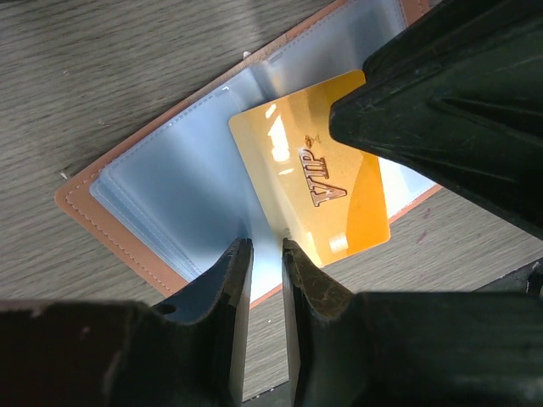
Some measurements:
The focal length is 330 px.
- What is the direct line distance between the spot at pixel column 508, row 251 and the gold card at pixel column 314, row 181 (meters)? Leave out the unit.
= 0.172
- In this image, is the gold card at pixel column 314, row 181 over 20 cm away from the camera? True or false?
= False
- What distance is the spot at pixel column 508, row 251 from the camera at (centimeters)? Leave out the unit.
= 22.5
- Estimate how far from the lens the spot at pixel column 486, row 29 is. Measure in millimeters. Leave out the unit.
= 69
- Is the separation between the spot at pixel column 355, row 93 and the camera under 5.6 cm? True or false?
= False
